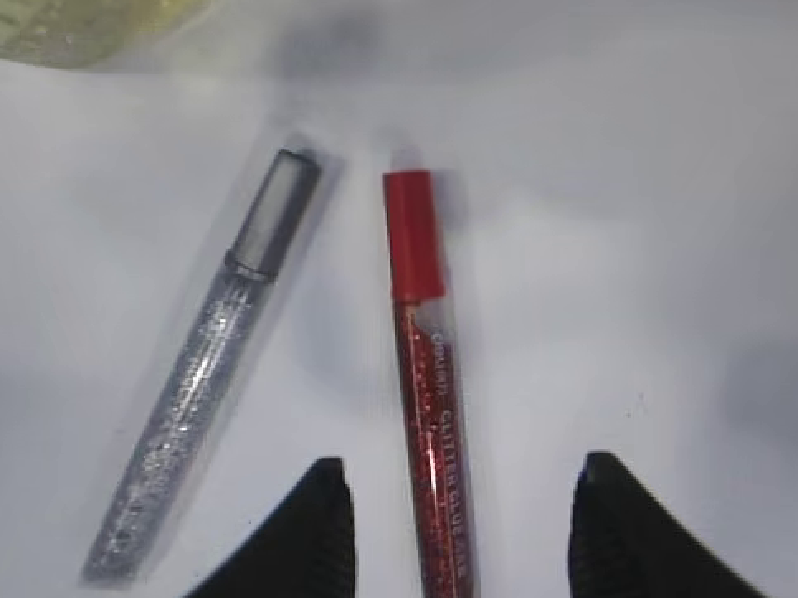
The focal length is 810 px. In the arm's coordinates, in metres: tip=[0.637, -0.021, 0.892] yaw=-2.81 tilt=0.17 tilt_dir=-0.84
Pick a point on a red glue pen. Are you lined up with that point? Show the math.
Red glue pen: pixel (432, 422)
Where the gripper would land: (476, 310)
Error right in the image ≈ -0.011 m
Error up in the image ≈ -0.026 m
Image right, in the arm's axes = (cos(yaw), sin(yaw)) = (cos(-2.81), sin(-2.81)) = (-0.946, -0.326)
Image up, in the arm's axes = (-sin(yaw), cos(yaw)) = (0.326, -0.946)
Move = error right × image right + error up × image up = -0.011 × (-0.946, -0.326) + (-0.026) × (0.326, -0.946) = (0.002, 0.028) m
Goal = tip + move = (0.637, -0.021) + (0.002, 0.028) = (0.639, 0.007) m
Length of the move = √(0.002² + 0.028²) = 0.028 m
Lined up (within 0.02 m)? 0.028 ≥ 0.02, so no
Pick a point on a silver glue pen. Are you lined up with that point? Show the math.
Silver glue pen: pixel (207, 364)
Where the gripper would land: (476, 310)
Error right in the image ≈ -0.069 m
Error up in the image ≈ -0.012 m
Image right, in the arm's axes = (cos(yaw), sin(yaw)) = (cos(-2.81), sin(-2.81)) = (-0.946, -0.326)
Image up, in the arm's axes = (-sin(yaw), cos(yaw)) = (0.326, -0.946)
Move = error right × image right + error up × image up = -0.069 × (-0.946, -0.326) + (-0.012) × (0.326, -0.946) = (0.061, 0.034) m
Goal = tip + move = (0.637, -0.021) + (0.061, 0.034) = (0.698, 0.013) m
Length of the move = √(0.061² + 0.034²) = 0.070 m
Lined up (within 0.02 m)? 0.070 ≥ 0.02, so no
